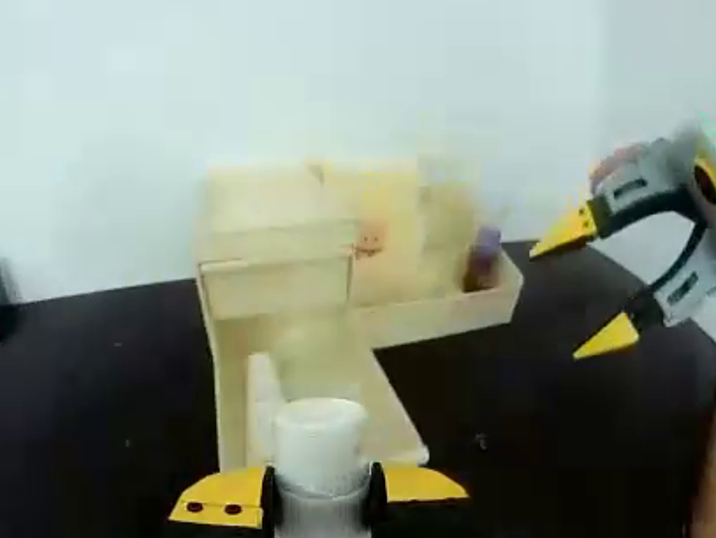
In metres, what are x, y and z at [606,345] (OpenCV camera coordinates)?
(0.153, 0.042, 0.187)

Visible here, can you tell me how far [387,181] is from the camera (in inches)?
17.04

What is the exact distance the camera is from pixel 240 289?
30.1 centimetres

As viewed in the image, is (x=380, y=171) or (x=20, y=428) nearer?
(x=20, y=428)

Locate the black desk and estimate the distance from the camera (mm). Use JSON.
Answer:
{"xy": [58, 407], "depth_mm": 259}

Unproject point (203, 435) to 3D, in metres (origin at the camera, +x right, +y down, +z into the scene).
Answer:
(-0.126, 0.137, 0.266)

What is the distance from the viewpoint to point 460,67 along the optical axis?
0.48 meters

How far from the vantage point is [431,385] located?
0.34 m

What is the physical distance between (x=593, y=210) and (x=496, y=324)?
0.814 feet

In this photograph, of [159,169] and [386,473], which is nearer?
[386,473]

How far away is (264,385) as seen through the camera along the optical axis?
292 mm

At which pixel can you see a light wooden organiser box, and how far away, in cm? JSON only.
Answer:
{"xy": [278, 238], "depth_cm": 29.0}

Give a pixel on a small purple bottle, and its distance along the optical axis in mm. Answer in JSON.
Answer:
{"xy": [488, 254], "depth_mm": 411}

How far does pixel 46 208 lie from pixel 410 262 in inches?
19.25

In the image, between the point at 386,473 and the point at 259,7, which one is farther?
the point at 259,7

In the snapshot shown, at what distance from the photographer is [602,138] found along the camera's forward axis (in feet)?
2.02

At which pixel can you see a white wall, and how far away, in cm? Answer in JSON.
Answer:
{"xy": [182, 36], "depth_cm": 34.9}

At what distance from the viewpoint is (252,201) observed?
13.60 inches

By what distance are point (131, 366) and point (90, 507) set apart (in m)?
0.17

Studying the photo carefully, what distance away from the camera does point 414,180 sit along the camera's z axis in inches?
17.27

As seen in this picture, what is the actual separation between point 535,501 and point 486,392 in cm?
12.3
